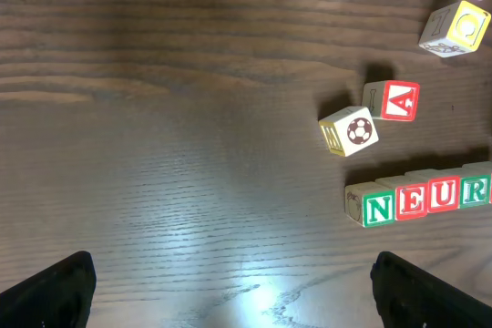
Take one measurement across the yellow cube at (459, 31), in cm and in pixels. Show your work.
True size: about 4.4 cm
Edges: (429, 17), (480, 42)
Apparent size = sqrt((480 - 429)^2 + (42 - 17)^2) = 57 px
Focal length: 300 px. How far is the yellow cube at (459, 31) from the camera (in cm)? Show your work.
Distance = focal length * true size / apparent size = 300 * 4.4 / 57 = 23.2 cm
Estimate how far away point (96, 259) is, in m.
0.254
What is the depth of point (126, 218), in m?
0.251
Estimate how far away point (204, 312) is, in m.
0.275
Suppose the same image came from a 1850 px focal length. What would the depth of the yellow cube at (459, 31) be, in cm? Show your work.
Distance = focal length * true size / apparent size = 1850 * 4.4 / 57 = 142.8 cm
